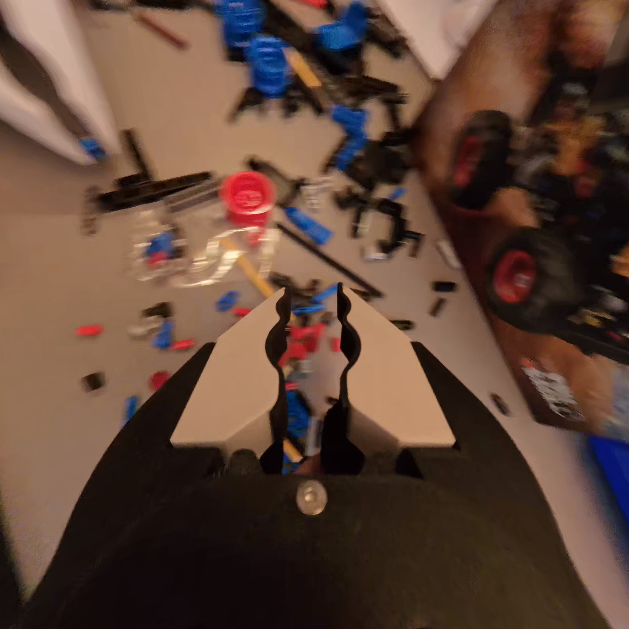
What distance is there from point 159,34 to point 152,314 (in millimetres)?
212

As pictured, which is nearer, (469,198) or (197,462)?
(197,462)

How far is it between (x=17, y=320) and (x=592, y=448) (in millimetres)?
403

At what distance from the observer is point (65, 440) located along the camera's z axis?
0.458ft

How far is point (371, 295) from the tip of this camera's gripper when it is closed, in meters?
0.055

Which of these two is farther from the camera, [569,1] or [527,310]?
[527,310]

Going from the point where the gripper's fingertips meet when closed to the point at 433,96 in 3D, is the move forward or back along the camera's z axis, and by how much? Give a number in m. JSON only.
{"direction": "forward", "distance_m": 0.036}

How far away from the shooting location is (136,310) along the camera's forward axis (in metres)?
0.159

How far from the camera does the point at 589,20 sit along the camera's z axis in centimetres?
11.4

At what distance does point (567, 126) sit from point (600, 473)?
0.827 feet

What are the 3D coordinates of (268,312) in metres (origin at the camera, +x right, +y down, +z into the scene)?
(-0.019, -0.001, 0.109)

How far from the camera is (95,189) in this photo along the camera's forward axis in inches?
6.56

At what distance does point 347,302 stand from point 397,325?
8.5cm

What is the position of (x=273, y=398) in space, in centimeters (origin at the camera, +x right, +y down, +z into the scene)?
(-1.1, 2.3, 7.3)

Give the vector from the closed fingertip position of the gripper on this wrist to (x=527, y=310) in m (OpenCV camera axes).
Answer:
(0.143, 0.012, 0.026)

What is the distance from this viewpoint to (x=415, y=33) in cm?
24.9

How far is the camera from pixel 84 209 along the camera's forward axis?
0.535ft

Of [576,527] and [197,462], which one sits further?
[576,527]

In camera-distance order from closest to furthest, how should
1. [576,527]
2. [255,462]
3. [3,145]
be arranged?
[255,462] < [3,145] < [576,527]

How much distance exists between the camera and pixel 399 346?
92 mm

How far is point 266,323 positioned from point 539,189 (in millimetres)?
170

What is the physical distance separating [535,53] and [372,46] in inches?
6.50

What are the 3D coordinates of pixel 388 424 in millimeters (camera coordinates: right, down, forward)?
(19, 28, 67)

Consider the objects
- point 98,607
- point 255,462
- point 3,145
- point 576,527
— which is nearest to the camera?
point 98,607

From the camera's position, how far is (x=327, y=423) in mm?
168

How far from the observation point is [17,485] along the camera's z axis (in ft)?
0.432

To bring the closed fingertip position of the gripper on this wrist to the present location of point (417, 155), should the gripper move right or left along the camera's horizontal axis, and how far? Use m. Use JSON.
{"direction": "right", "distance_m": 0.084}
